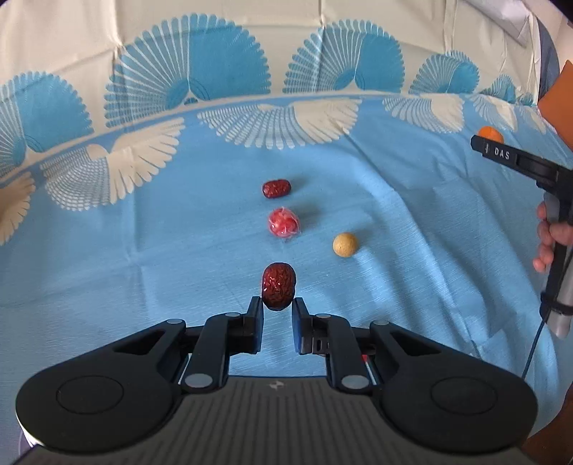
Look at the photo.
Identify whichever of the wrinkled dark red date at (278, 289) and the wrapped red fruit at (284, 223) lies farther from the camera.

wrapped red fruit

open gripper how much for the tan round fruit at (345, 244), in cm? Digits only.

2.6

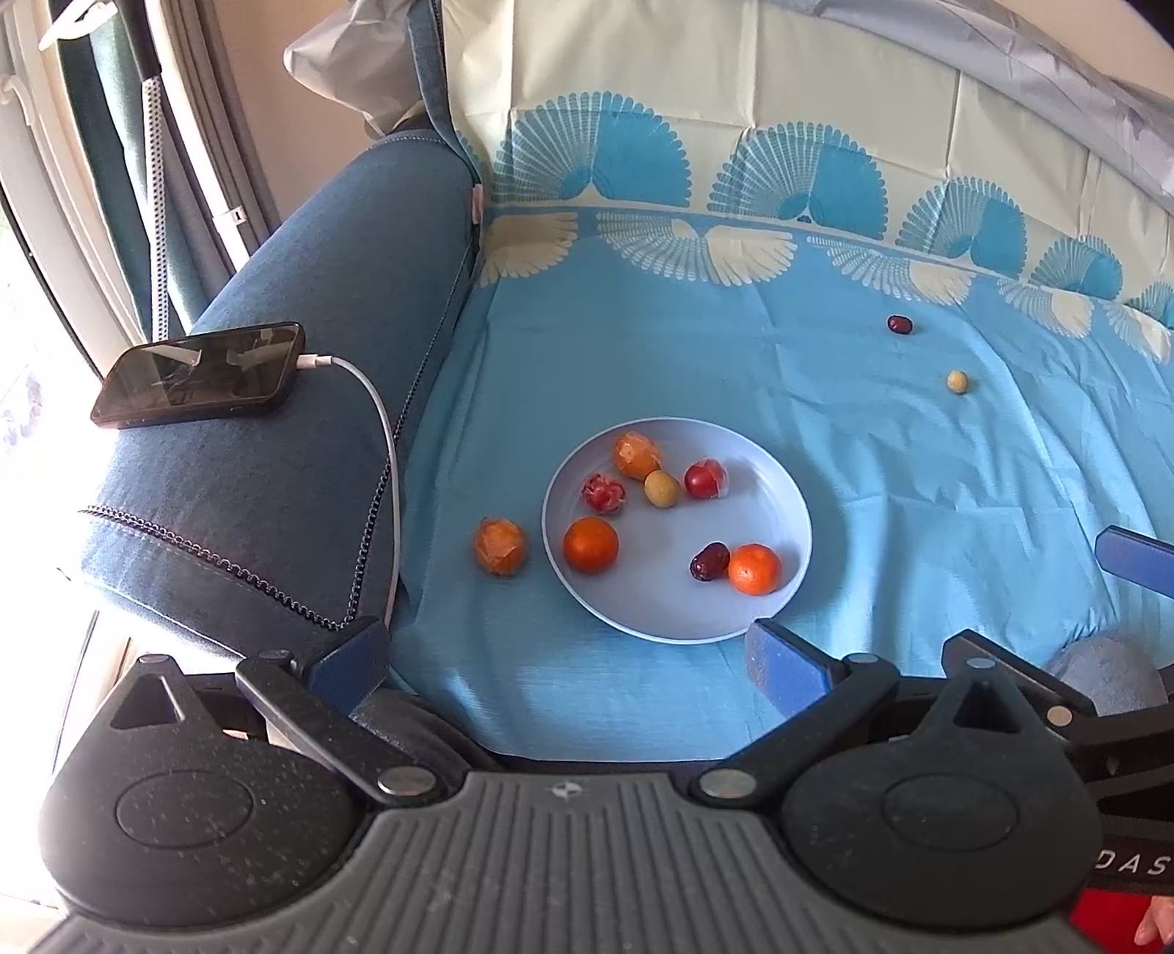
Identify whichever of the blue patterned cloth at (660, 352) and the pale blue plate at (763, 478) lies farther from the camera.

blue patterned cloth

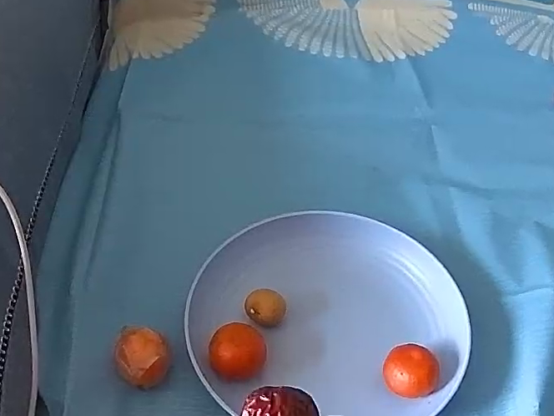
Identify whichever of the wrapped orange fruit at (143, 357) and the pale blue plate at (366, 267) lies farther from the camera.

pale blue plate

